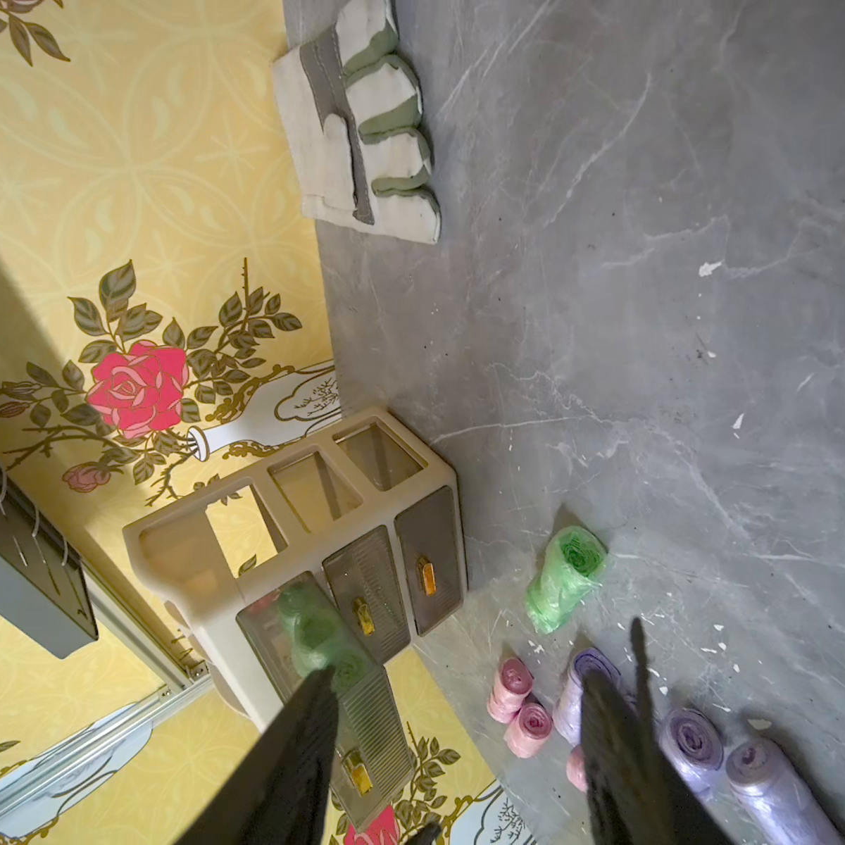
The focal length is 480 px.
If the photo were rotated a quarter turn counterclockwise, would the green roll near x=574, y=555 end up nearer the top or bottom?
top
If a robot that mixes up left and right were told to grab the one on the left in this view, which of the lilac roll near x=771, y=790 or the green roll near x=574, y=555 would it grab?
the lilac roll
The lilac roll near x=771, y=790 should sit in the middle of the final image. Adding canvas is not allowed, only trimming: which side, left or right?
left
